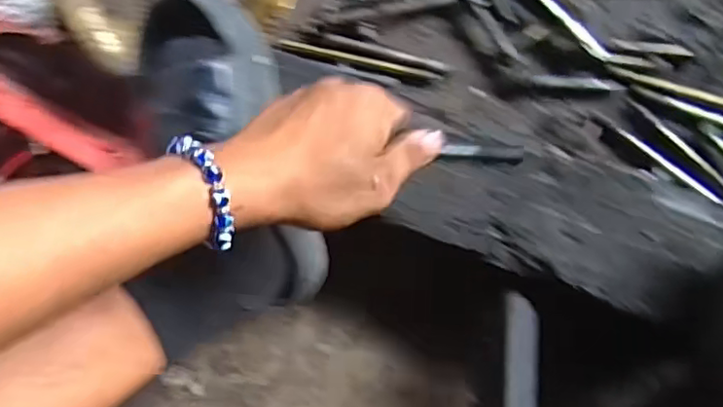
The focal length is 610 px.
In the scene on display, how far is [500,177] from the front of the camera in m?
0.444

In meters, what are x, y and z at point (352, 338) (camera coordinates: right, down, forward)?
(-0.009, 0.120, 0.559)

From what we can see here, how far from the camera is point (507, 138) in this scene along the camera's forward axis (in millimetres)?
445

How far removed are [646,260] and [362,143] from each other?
0.829 feet

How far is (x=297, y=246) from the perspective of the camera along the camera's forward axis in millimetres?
466

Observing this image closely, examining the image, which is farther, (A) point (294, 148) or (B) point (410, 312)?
(B) point (410, 312)

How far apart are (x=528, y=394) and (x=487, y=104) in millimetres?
241

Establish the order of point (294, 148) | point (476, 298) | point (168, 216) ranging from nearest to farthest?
point (168, 216) → point (294, 148) → point (476, 298)

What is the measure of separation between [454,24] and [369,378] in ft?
1.058

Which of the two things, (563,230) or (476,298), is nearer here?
(563,230)

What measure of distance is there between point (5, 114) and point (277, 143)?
278 mm

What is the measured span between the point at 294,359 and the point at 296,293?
0.102m

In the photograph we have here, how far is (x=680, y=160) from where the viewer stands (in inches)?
20.58

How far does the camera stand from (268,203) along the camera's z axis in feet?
0.915

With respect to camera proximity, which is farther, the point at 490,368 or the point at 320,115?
the point at 490,368

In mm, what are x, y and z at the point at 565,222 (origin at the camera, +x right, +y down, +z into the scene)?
(144, 13, 444)

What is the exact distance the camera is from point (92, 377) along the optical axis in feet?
1.115

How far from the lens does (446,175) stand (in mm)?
448

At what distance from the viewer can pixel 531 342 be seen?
465 millimetres

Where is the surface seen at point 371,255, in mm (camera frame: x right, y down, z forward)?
(9, 53, 643)

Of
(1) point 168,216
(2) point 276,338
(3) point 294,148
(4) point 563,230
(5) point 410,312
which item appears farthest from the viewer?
(5) point 410,312

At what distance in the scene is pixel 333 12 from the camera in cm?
53.4

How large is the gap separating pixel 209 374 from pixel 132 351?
222 mm
